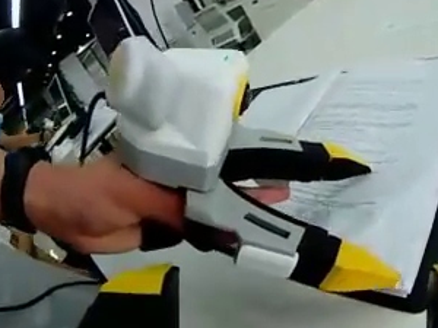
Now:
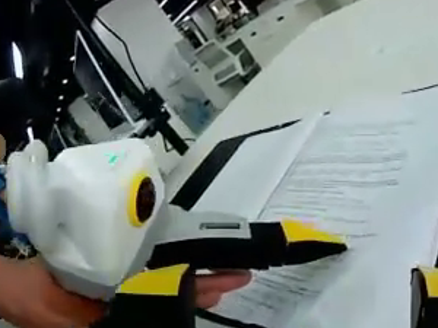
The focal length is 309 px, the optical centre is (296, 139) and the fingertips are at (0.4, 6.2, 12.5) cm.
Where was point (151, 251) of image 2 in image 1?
[228, 151]
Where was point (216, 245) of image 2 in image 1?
[275, 155]
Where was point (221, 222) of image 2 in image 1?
[276, 137]
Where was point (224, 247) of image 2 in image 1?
[280, 157]
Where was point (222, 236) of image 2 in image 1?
[280, 148]
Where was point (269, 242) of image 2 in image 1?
[313, 159]
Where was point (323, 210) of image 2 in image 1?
[348, 143]
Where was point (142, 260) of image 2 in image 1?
[223, 158]
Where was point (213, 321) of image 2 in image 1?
[280, 217]
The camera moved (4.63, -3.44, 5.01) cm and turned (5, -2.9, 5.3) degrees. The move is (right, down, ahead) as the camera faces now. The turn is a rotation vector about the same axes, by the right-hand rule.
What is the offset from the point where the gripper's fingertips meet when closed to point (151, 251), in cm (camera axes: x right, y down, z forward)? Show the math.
In image 1: (228, 151)
Lens distortion: too large to triangulate
Depth ≈ 15.3 cm
Right of the camera ≈ -8.3 cm
Down from the camera ≈ 6.3 cm
From the fingertips = (right, down, depth) − fingertips = (-8.3, 6.3, 15.3) − (0.4, 6.2, 12.5) = (-8.7, 0.1, 2.8) cm
Between the fingers? no
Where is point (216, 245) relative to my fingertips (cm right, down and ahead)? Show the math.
In image 1: (275, 155)
Lens distortion: too large to triangulate
Depth ≈ 18.6 cm
Right of the camera ≈ -5.2 cm
Down from the camera ≈ 6.8 cm
From the fingertips = (right, down, depth) − fingertips = (-5.2, 6.8, 18.6) − (0.4, 6.2, 12.5) = (-5.6, 0.6, 6.1) cm
Between the fingers? no
